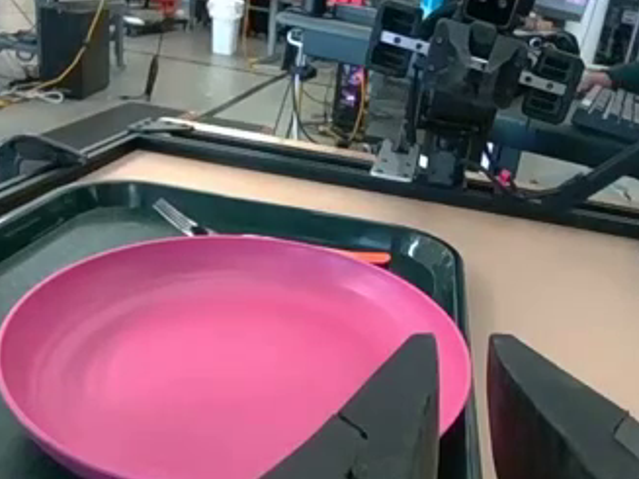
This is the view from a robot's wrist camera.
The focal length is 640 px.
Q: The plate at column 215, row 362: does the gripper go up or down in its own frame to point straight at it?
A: Down
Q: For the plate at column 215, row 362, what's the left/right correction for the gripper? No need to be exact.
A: Left by 0.13 metres
